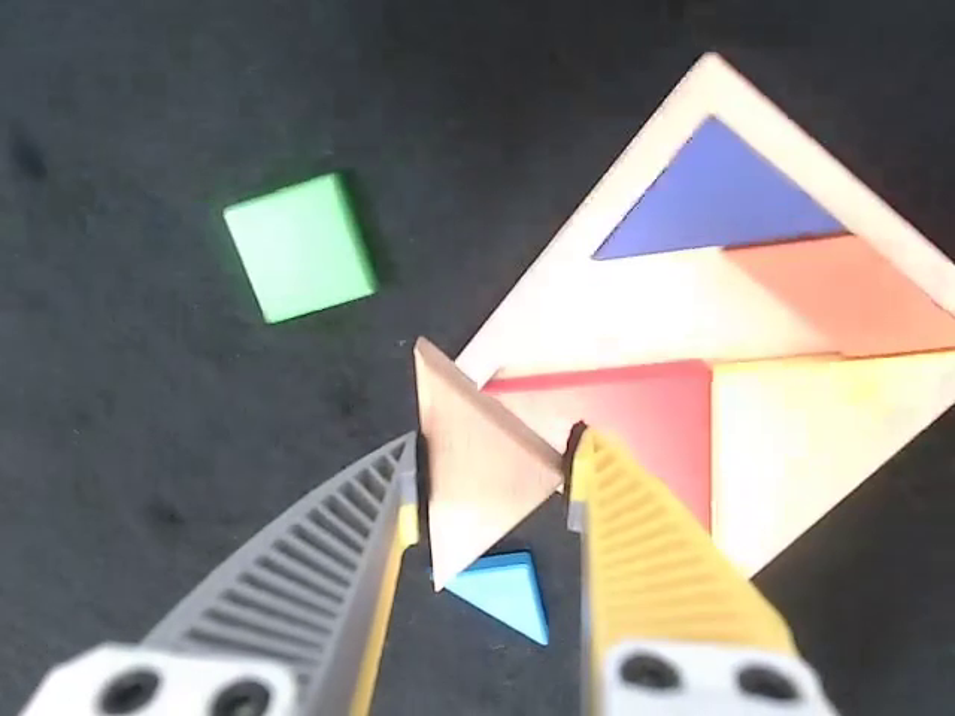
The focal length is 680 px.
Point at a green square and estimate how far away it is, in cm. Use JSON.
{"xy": [300, 246], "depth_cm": 19.4}
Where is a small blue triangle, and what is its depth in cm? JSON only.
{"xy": [500, 589], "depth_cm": 22.9}
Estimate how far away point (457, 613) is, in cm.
24.5
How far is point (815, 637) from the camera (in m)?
0.235
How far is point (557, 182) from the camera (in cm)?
19.0
